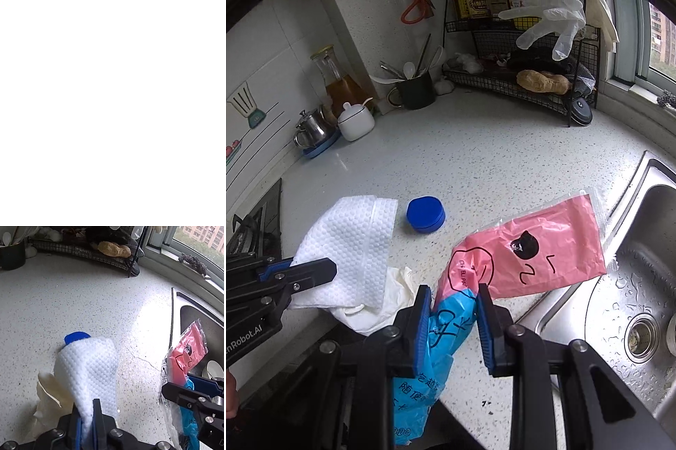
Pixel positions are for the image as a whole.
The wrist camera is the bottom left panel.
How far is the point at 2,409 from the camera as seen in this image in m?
0.156

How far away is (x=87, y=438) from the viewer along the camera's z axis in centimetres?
8.2

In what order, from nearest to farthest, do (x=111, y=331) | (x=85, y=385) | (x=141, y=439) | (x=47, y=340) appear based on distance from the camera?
(x=85, y=385)
(x=141, y=439)
(x=47, y=340)
(x=111, y=331)

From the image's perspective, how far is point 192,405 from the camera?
0.344 feet

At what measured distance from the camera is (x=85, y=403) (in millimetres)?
92

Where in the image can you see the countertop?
(8, 344)

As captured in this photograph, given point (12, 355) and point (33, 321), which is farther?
point (33, 321)

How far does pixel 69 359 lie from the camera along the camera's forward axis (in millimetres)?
108

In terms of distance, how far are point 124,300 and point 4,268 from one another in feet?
1.162

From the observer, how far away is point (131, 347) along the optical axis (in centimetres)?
27.8

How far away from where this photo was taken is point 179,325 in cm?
36.8

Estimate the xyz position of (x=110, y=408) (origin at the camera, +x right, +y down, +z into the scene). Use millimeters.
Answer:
(0, 59, 120)

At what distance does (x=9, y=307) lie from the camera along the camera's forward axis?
10.43 inches

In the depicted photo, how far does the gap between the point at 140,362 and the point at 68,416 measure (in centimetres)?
19.5

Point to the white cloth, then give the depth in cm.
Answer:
(91,374), 11.0 cm

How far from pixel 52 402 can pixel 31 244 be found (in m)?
0.520

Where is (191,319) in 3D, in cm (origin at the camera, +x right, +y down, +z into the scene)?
(27.5, -7.2, 47.4)

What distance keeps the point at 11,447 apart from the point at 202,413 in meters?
0.127

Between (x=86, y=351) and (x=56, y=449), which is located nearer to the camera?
(x=56, y=449)
